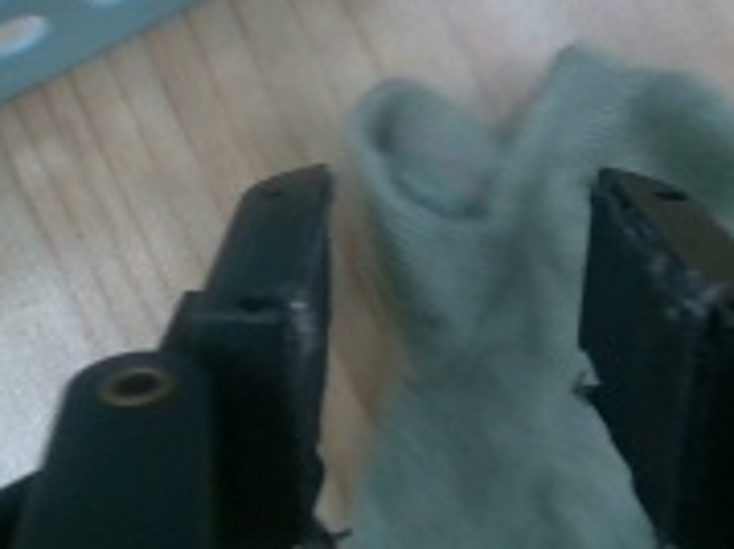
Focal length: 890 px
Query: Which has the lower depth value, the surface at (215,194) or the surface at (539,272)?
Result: surface at (539,272)
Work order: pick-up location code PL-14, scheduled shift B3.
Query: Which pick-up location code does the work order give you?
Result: The pick-up location code is PL-14.
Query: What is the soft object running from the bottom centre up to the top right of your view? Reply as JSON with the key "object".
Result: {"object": "grey-green cloth"}
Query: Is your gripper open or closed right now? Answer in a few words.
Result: It is open.
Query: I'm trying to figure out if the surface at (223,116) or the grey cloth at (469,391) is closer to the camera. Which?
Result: grey cloth at (469,391)
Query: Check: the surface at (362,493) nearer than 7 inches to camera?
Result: yes
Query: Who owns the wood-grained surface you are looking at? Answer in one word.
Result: Unknown
